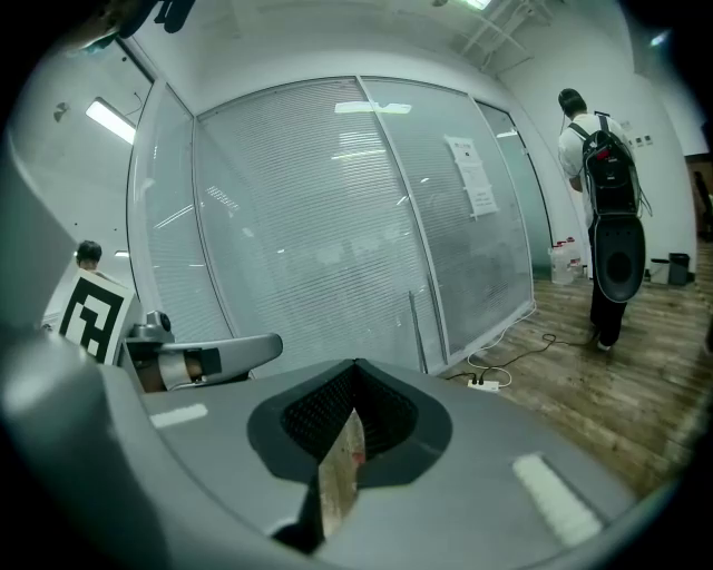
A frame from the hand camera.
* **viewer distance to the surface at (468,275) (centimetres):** 115
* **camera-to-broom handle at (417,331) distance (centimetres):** 95
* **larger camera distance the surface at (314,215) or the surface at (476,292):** surface at (476,292)
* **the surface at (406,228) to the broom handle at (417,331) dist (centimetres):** 65
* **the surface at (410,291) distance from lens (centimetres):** 99
